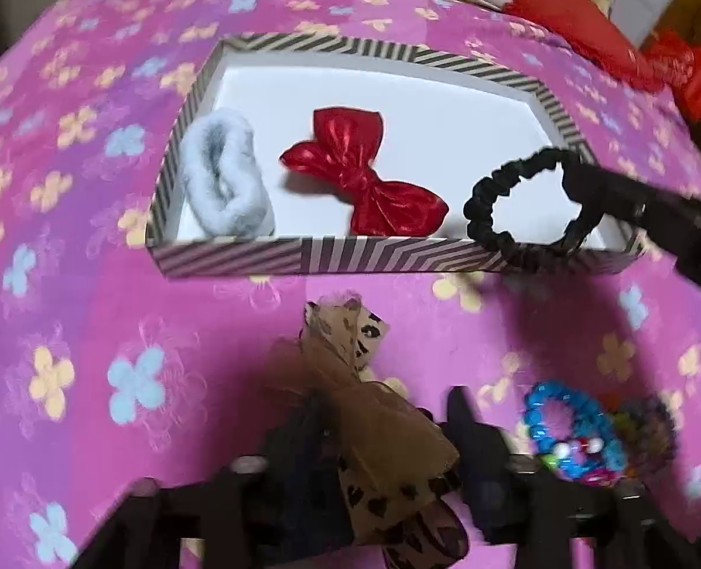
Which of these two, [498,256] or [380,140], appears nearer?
[498,256]

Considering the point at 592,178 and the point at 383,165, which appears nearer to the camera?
the point at 592,178

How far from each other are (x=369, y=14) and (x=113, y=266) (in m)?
0.437

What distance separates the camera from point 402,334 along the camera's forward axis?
190mm

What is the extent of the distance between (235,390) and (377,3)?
537mm

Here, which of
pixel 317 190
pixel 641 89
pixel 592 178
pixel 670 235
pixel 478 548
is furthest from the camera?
pixel 641 89

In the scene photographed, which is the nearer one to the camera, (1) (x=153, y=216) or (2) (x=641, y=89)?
(1) (x=153, y=216)

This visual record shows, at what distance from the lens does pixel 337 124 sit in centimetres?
21.7

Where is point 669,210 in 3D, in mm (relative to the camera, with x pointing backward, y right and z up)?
(-82, 104, 27)

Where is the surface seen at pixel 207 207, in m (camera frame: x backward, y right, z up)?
(-0.159, -0.068, 0.037)

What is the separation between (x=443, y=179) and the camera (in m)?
0.246

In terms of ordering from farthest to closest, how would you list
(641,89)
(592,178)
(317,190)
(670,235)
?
1. (641,89)
2. (317,190)
3. (592,178)
4. (670,235)

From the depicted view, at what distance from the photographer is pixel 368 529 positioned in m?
0.084

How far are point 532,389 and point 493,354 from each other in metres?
0.032

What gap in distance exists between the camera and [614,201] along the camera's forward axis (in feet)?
0.359

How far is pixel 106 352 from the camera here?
16.0cm

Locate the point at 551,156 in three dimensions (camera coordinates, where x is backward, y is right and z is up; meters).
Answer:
(-0.137, 0.088, 0.060)

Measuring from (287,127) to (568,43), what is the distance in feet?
2.242

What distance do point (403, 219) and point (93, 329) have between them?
0.191 metres

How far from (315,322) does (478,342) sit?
93mm

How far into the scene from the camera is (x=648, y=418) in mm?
168

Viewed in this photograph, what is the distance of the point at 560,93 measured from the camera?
0.382m

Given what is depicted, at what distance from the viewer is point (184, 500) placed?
6.8 centimetres
